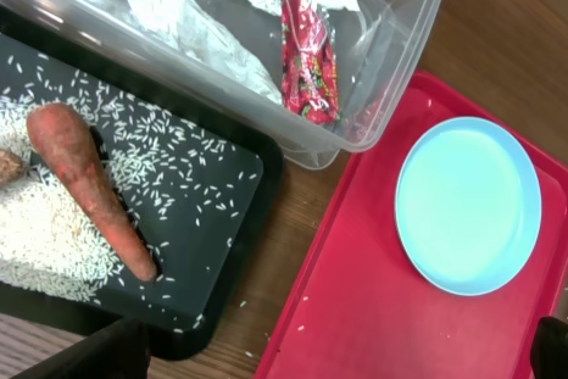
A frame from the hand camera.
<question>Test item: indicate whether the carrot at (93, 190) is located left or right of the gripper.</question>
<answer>left</answer>
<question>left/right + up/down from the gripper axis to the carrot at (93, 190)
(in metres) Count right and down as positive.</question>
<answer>[-0.182, 0.049]</answer>
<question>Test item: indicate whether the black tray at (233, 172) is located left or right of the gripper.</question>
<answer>left</answer>
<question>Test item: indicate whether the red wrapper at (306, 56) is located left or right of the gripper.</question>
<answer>left</answer>
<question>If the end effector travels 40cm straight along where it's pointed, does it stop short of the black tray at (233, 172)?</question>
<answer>Nope</answer>
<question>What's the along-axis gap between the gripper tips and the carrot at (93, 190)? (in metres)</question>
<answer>0.188</answer>
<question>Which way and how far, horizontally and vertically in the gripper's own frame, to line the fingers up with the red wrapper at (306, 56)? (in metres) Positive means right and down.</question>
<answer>[-0.033, -0.030]</answer>
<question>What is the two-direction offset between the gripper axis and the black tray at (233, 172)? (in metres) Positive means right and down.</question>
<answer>[-0.096, 0.060]</answer>
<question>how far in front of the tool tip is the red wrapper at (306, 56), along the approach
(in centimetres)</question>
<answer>30.2</answer>
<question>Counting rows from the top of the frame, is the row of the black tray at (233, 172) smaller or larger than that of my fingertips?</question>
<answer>Smaller</answer>
